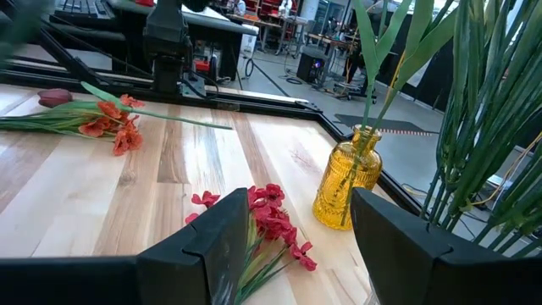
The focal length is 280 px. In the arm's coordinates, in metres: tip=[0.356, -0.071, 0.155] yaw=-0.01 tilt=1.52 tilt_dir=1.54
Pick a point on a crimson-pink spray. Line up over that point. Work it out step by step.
Crimson-pink spray: at (271, 221)
Going straight down, the gripper lands: below the image
Error right in the image: about 0.011 m
Error up in the image: about 0.136 m
Image right, in the arm's axes = (cos(yaw), sin(yaw)) = (cos(-0.01), sin(-0.01)) = (1.000, -0.010)
Image up, in the arm's axes = (-sin(yaw), cos(yaw)) = (0.010, 1.000)
Move = error right * image right + error up * image up = 0.011 * (1.000, -0.010) + 0.136 * (0.010, 1.000) = (0.012, 0.136) m
Goal = tip + move = (0.356, -0.071) + (0.012, 0.136) = (0.368, 0.065) m
Length of the move = sqrt(0.012^2 + 0.136^2) = 0.137 m
Already lined up (within 0.02 m)? 0.137 >= 0.02, so no
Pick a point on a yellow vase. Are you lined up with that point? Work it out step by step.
Yellow vase: at (347, 179)
Going straight down, the gripper lands: below the image
Error right in the image: about 0.096 m
Error up in the image: about 0.198 m
Image right, in the arm's axes = (cos(yaw), sin(yaw)) = (cos(-0.01), sin(-0.01)) = (1.000, -0.010)
Image up, in the arm's axes = (-sin(yaw), cos(yaw)) = (0.010, 1.000)
Move = error right * image right + error up * image up = 0.096 * (1.000, -0.010) + 0.198 * (0.010, 1.000) = (0.098, 0.197) m
Goal = tip + move = (0.356, -0.071) + (0.098, 0.197) = (0.454, 0.126) m
Length of the move = sqrt(0.098^2 + 0.197^2) = 0.220 m
Lined up (within 0.02 m)? 0.220 >= 0.02, so no
